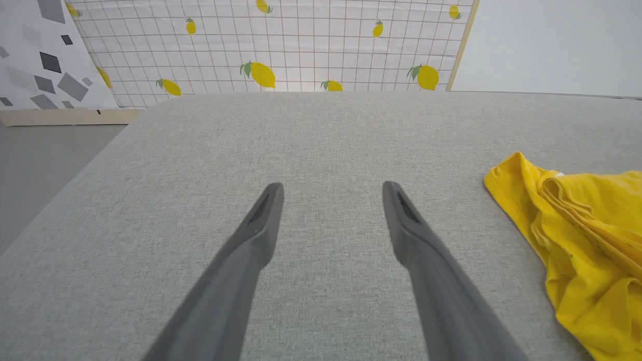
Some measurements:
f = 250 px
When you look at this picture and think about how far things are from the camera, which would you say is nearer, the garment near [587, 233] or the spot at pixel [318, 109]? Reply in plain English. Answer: Of the garment near [587, 233] and the spot at pixel [318, 109], nearest the camera position is the garment near [587, 233].
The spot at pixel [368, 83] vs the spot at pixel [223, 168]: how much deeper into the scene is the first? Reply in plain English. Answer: Compared with the spot at pixel [223, 168], the spot at pixel [368, 83] is farther from the lens by 635 mm.
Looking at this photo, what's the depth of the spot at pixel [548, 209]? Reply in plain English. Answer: The camera sees the spot at pixel [548, 209] at a depth of 184 mm.
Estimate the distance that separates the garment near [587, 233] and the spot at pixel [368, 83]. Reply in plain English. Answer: distance from the garment near [587, 233] to the spot at pixel [368, 83] is roughly 827 mm
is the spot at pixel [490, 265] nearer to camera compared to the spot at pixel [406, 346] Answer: nope
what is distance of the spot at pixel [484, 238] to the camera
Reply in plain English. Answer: The camera sees the spot at pixel [484, 238] at a depth of 197 mm.
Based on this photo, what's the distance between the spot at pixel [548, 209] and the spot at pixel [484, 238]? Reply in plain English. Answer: The vector from the spot at pixel [548, 209] to the spot at pixel [484, 238] has a length of 51 mm.
